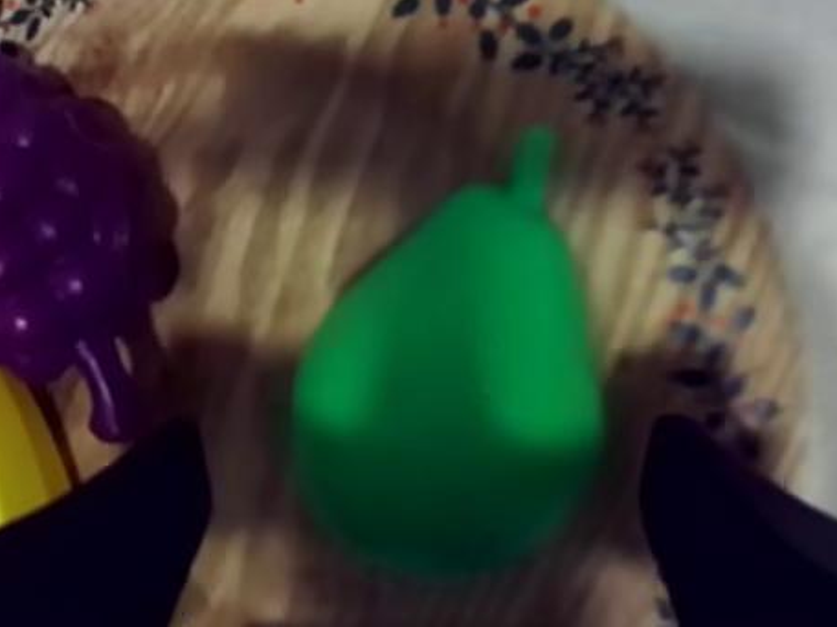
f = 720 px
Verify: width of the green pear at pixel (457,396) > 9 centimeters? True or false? false
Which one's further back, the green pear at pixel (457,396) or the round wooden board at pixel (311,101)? the round wooden board
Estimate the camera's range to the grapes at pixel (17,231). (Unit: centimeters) 13.2 centimeters
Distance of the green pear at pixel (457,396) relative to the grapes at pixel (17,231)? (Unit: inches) 3.9 inches
